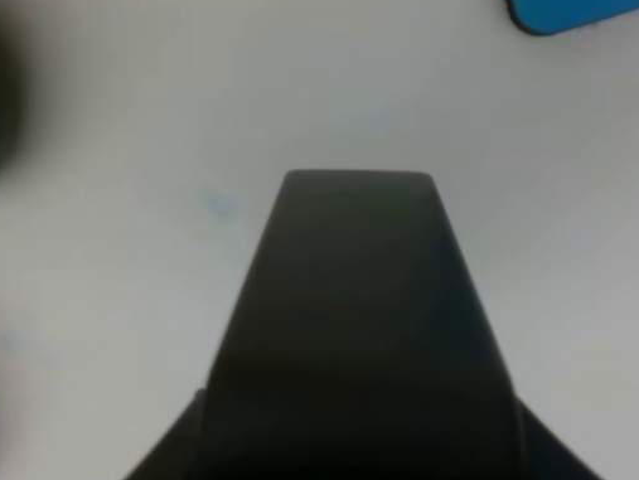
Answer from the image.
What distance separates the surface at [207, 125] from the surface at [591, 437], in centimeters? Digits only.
17.3
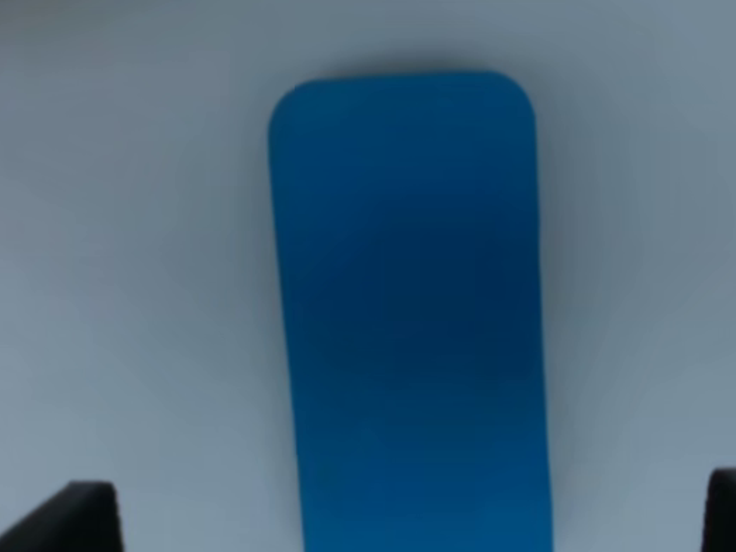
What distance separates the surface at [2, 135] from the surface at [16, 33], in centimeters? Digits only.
2.1
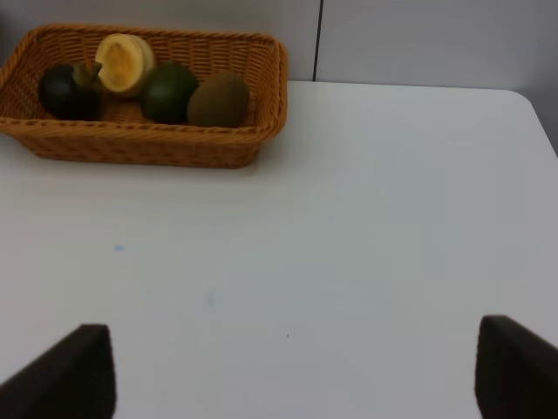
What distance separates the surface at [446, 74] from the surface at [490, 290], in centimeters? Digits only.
30.6
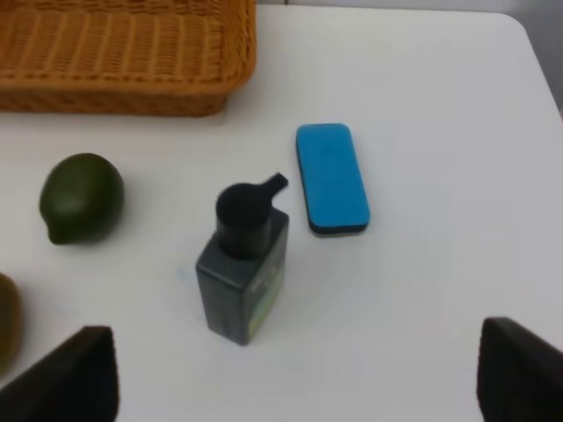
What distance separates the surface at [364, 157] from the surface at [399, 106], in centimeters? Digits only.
7.5
